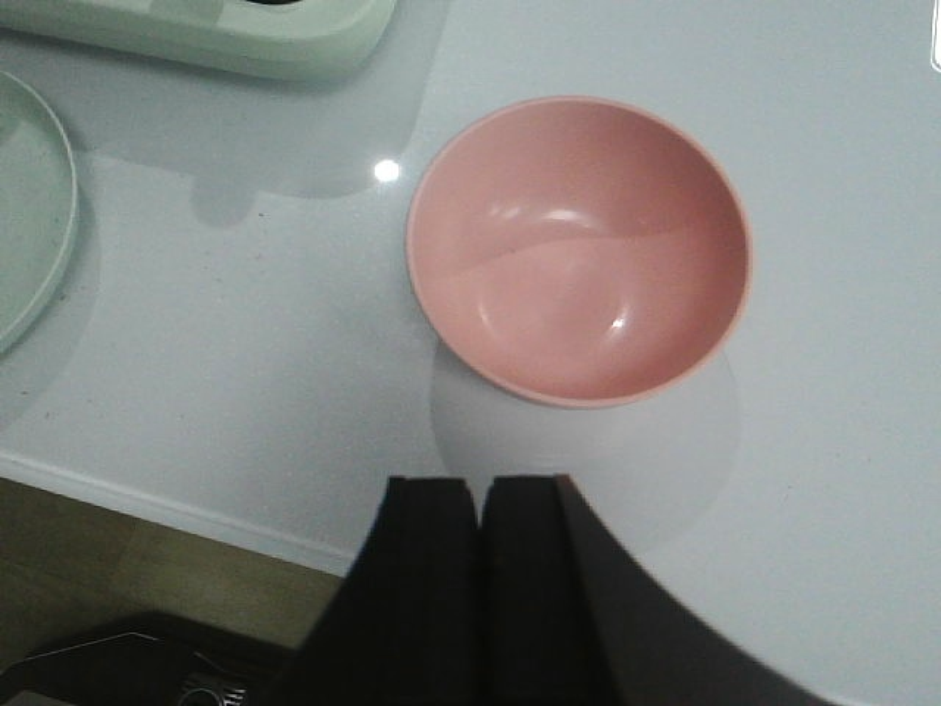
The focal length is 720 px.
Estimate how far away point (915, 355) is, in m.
0.330
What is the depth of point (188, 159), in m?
0.361
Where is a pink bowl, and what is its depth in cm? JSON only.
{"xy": [580, 261], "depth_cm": 33.3}
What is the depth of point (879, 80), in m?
0.386
